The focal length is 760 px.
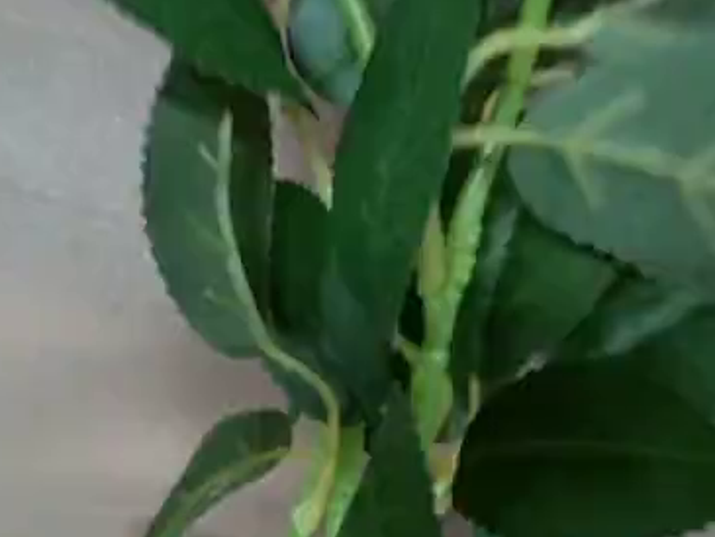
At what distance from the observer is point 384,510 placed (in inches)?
3.69

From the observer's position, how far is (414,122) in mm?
95

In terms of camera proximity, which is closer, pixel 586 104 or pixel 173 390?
pixel 586 104

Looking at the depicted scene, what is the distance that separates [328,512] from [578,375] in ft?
0.176

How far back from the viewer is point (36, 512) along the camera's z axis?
0.169 m

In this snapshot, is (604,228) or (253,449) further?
(253,449)

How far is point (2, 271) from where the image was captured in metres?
0.169

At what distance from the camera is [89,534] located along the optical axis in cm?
16.9

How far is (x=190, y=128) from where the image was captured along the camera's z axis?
11.4 cm

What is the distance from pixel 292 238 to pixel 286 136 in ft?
0.159

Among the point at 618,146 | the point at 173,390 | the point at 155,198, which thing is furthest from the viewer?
the point at 173,390

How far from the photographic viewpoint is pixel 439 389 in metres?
0.114

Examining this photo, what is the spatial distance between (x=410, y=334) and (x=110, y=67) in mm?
100

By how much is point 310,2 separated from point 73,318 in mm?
92

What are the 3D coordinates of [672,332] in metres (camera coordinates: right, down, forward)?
(0.050, 0.010, 0.121)

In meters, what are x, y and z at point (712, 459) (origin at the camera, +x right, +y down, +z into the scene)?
(0.049, 0.026, 0.104)

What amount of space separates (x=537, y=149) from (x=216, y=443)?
0.241ft

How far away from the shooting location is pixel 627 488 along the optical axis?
10.7 centimetres

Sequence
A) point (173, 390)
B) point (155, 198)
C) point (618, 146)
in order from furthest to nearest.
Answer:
point (173, 390) → point (155, 198) → point (618, 146)

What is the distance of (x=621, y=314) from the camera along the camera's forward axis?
0.120 metres

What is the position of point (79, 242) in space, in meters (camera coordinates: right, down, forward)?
(-0.062, -0.006, 0.169)

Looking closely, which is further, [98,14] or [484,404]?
[98,14]

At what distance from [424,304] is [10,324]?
10.5 cm
